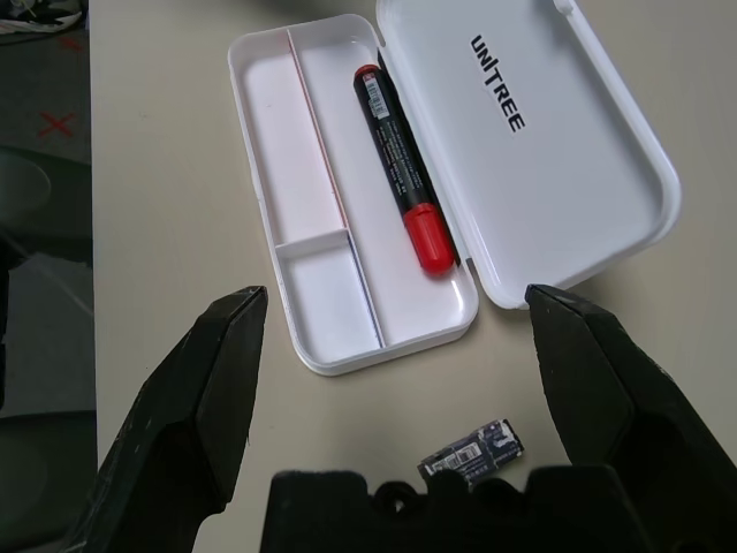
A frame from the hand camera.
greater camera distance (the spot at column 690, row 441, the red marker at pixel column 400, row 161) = The red marker at pixel column 400, row 161
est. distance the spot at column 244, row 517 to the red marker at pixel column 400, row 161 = 177 mm
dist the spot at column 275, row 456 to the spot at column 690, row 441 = 163 mm
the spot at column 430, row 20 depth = 233 mm
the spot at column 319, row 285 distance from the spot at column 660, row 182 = 143 mm
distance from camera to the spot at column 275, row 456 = 196 mm
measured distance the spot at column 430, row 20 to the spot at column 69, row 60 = 1339 mm
